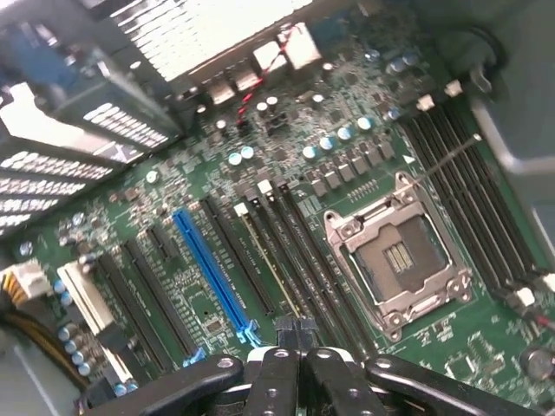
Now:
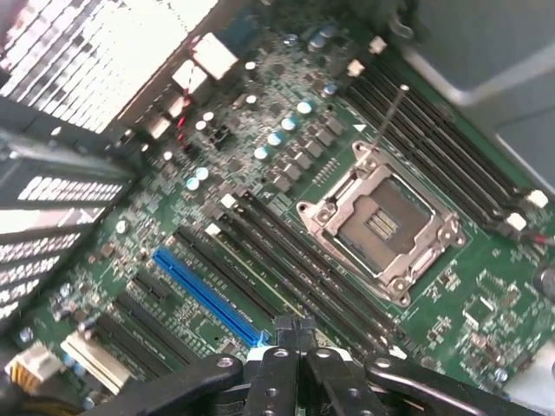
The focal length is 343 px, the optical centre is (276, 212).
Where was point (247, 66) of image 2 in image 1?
[325, 66]
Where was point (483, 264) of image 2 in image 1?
[479, 326]
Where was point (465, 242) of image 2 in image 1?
[469, 299]
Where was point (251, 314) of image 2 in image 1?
[247, 300]
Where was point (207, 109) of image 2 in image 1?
[272, 93]
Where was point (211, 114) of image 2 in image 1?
[275, 100]
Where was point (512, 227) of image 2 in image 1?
[520, 301]
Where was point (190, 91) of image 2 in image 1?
[268, 71]
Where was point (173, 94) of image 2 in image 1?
[246, 69]
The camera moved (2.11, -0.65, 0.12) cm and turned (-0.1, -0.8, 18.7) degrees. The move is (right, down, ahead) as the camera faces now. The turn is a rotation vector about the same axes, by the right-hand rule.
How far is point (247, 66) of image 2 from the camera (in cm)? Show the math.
In image 1: (325, 66)
Lens distortion: small
With the camera's turn undone = (325, 66) rotated by (0.1, 0.8, -18.7) degrees = (280, 56)
Parallax in x = 280 - 247 = 33 px
Pixels from centre = 280 - 276 = 4 px
Depth = (focal length * move right - pixels from centre * move ahead) / parallax = (343 * 2.11 - 4 * 0.12) / 33 = (723.73 - 0.48) / 33 = 723.25 / 33 = 21.9 cm
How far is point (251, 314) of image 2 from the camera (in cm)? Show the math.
In image 1: (247, 300)
Lens distortion: small
With the camera's turn undone = (247, 300) rotated by (0.1, 0.8, -18.7) degrees = (281, 303)
Parallax in x = 281 - 251 = 30 px
Pixels from centre = 281 - 276 = 5 px
Depth = (focal length * move right - pixels from centre * move ahead) / parallax = (343 * 2.11 - 5 * 0.12) / 30 = (723.73 - 0.6) / 30 = 723.13 / 30 = 24.1 cm
